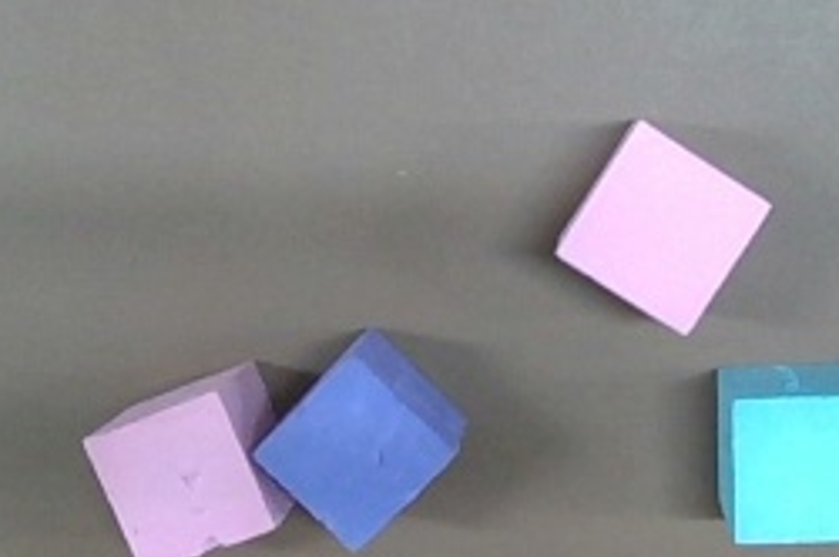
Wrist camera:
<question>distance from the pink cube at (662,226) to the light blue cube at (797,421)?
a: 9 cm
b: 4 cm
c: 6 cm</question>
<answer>a: 9 cm</answer>
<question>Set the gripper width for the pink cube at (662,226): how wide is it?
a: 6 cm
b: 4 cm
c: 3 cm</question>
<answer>a: 6 cm</answer>
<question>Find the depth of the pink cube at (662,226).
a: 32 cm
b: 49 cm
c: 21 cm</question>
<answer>b: 49 cm</answer>
